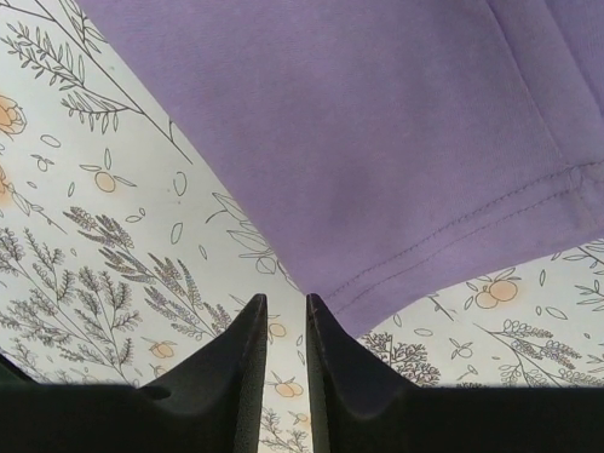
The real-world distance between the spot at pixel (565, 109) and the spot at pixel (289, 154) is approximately 84 millimeters.
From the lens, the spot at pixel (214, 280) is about 208 millimeters away.
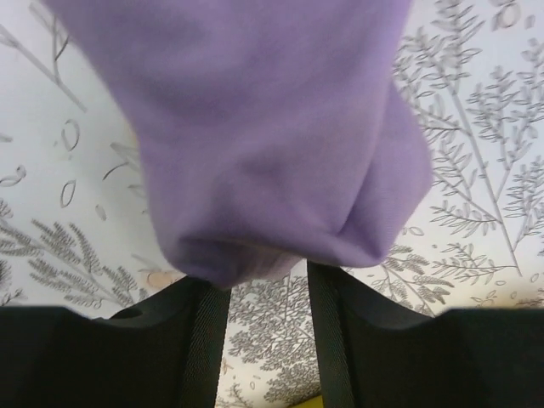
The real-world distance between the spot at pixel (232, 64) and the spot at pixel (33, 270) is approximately 124 millimeters.
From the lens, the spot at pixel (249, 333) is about 186 millimeters away.
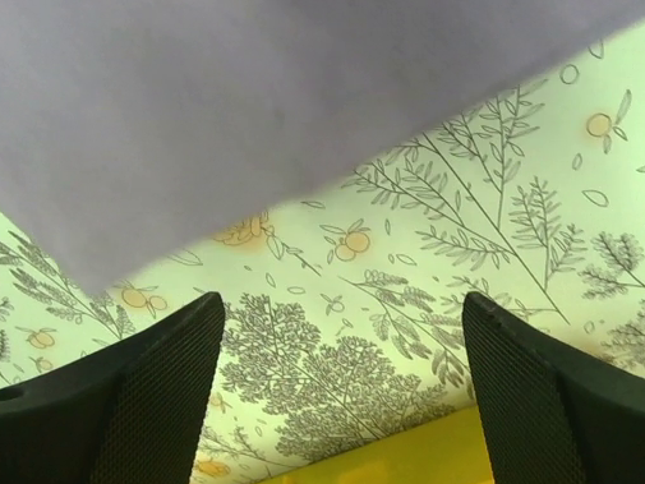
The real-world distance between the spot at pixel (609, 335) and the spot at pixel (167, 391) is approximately 201 millimeters.
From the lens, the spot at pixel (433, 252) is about 203 millimeters away.
